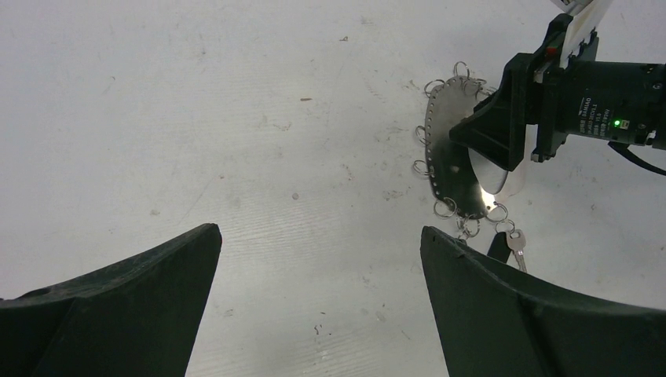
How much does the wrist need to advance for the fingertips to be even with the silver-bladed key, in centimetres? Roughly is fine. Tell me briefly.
Roughly 11 centimeters.
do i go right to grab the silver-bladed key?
Yes
